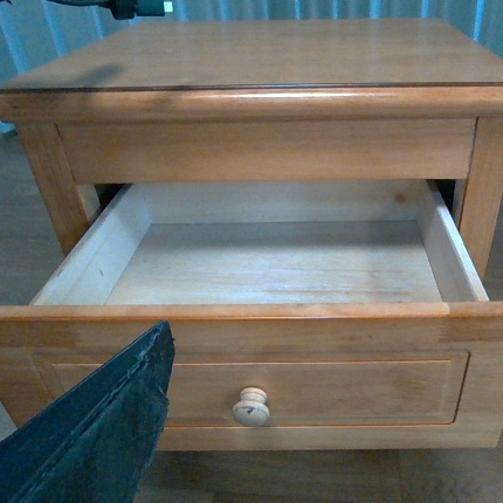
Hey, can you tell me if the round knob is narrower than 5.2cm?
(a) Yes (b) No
a

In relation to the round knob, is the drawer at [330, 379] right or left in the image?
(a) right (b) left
a

